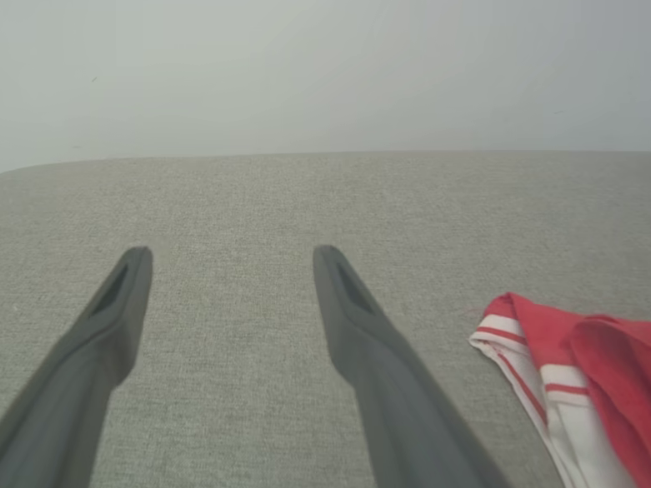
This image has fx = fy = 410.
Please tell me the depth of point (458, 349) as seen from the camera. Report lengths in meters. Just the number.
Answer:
0.238
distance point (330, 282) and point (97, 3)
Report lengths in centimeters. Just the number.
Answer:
63.2
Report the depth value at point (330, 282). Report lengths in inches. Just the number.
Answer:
3.8
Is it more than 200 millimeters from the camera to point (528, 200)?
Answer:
yes
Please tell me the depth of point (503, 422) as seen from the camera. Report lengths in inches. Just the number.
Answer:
8.2
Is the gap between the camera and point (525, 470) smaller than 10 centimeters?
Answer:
no
